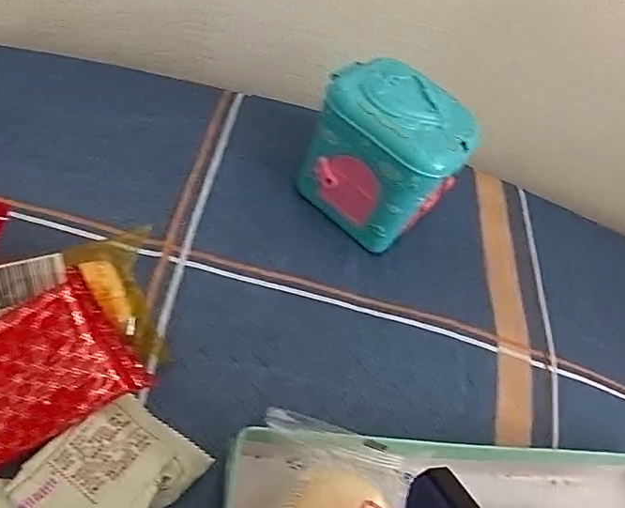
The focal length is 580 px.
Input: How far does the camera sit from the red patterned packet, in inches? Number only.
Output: 7.8
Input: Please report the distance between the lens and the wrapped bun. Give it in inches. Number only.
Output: 7.7
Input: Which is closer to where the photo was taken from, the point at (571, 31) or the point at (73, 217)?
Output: point at (73, 217)
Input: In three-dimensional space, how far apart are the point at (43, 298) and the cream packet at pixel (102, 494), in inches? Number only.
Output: 3.3
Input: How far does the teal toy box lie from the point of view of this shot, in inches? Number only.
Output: 11.8
